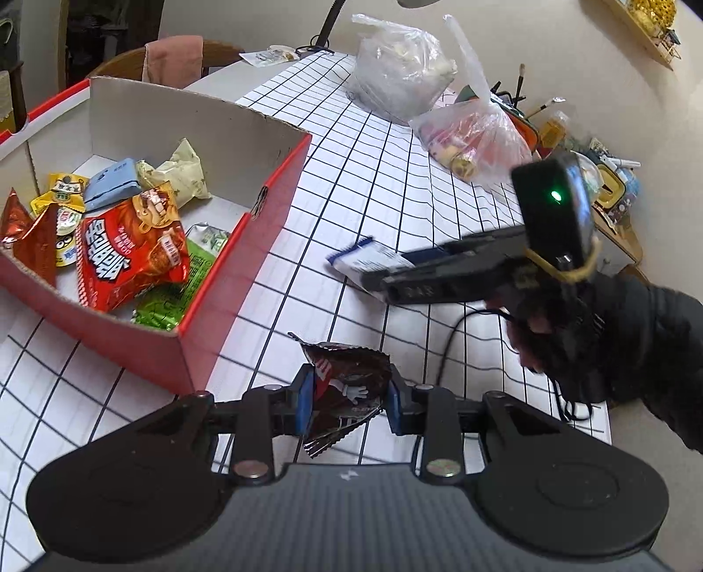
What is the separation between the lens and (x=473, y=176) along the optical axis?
0.552 metres

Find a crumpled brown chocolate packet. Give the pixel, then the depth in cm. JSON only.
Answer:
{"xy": [351, 378], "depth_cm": 13.0}

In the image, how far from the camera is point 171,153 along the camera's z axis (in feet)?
0.948

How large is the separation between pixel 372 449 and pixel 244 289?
0.523ft

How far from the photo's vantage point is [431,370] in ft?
0.970

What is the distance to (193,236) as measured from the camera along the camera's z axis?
0.845 ft

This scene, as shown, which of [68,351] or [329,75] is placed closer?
[68,351]

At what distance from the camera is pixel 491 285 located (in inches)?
7.15

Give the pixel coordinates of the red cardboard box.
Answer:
[237, 281]

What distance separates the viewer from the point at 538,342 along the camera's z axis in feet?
0.673

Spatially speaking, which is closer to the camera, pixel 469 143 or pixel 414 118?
pixel 469 143

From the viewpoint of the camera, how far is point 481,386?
30.3 centimetres

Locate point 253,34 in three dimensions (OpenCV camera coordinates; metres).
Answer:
(-0.300, -0.818, 0.773)

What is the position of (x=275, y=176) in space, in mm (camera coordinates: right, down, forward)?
(-48, -77, 205)

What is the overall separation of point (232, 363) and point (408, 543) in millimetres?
218

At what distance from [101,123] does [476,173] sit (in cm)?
59.4

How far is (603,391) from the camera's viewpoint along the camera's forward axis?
17.6cm

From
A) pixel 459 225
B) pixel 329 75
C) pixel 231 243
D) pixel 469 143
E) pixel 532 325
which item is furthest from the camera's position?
pixel 329 75

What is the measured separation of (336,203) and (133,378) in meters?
0.292
